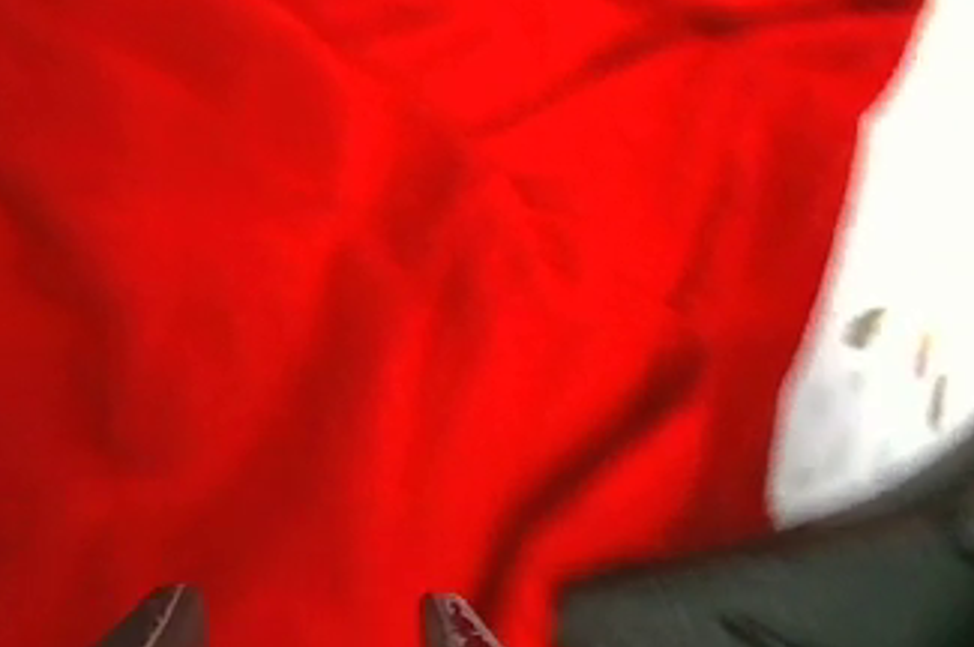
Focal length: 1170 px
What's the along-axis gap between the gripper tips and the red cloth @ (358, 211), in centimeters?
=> 7.4 cm
